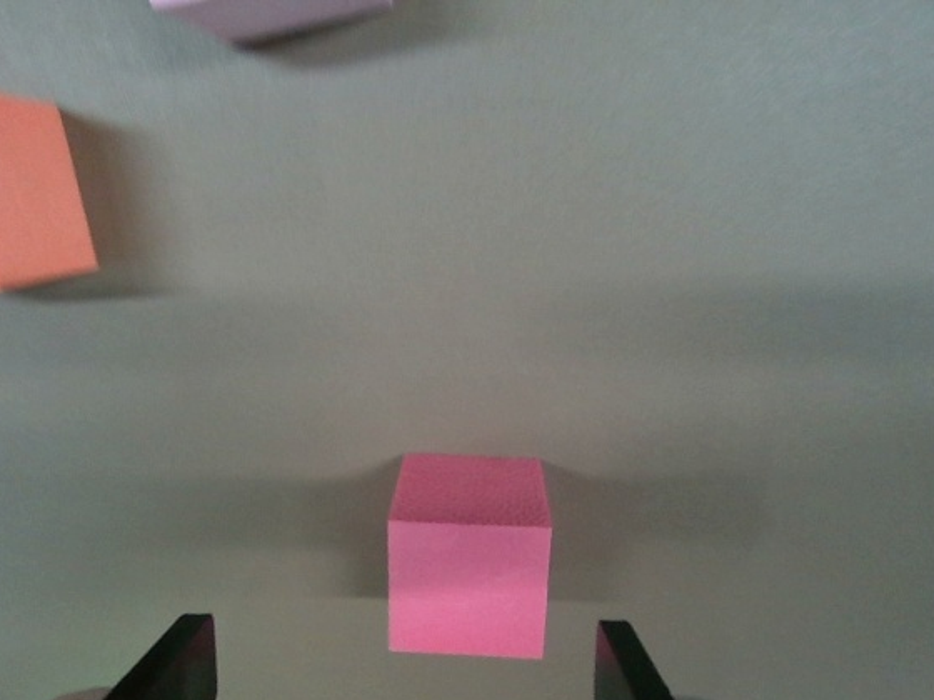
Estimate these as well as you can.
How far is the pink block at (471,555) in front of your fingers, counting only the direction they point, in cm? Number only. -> 7
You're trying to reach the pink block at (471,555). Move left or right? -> right
